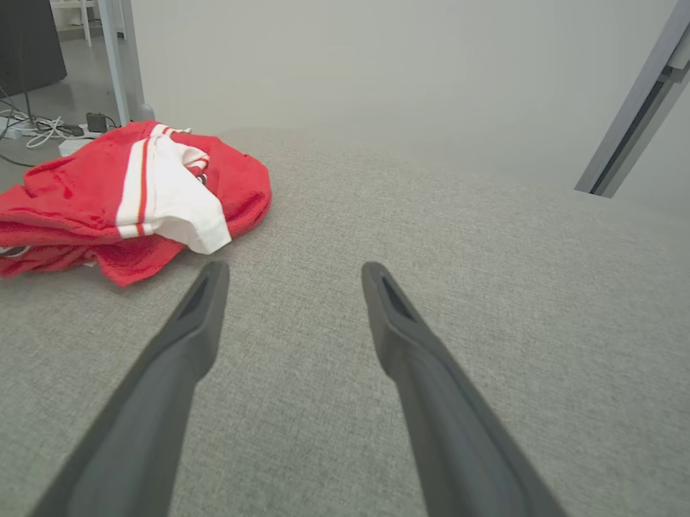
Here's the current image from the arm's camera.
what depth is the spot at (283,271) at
232 mm from the camera.
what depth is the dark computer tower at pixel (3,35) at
1256 mm from the camera.
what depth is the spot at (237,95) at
761 mm from the camera.
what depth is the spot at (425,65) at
648 mm from the camera.
